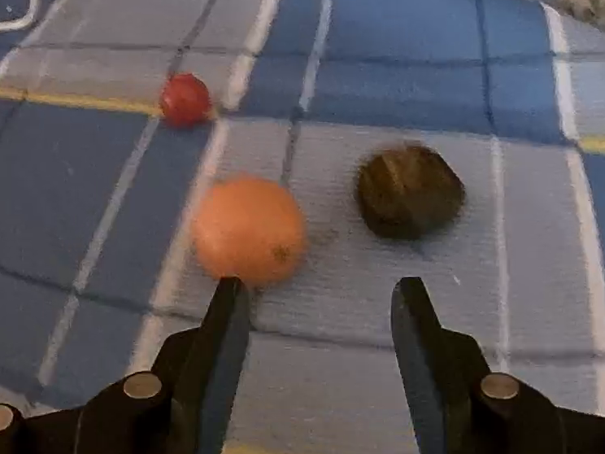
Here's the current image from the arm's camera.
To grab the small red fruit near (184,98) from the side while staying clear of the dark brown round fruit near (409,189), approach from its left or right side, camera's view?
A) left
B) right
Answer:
A
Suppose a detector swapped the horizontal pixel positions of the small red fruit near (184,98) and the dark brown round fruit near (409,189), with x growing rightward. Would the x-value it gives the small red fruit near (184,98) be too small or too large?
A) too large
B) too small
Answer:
A
